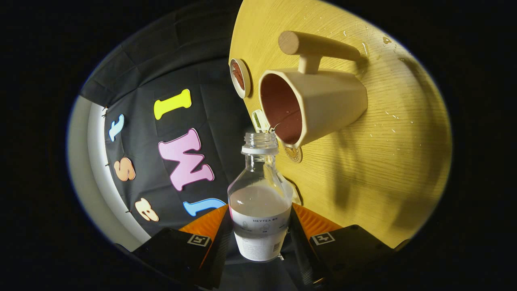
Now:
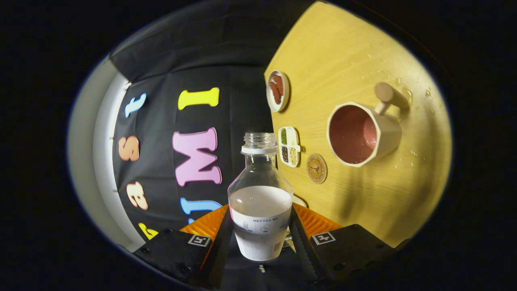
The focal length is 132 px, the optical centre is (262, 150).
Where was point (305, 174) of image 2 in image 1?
[285, 155]
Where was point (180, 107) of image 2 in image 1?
[157, 117]
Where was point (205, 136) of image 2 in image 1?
[188, 138]
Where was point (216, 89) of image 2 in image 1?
[186, 90]
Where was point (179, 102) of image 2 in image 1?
[155, 113]
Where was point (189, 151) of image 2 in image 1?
[177, 156]
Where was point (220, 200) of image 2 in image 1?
[219, 196]
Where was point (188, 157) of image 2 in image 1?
[178, 162]
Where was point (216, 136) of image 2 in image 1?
[197, 135]
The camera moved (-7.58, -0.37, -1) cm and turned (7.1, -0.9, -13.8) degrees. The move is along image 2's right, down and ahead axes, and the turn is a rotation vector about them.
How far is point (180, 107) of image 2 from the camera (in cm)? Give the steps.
In image 1: (157, 117)
Lens distortion: too large to triangulate
Depth by eye ≈ 69.5 cm
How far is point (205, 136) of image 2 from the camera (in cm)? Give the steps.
In image 1: (188, 138)
Lens distortion: too large to triangulate
Depth by eye ≈ 70.1 cm
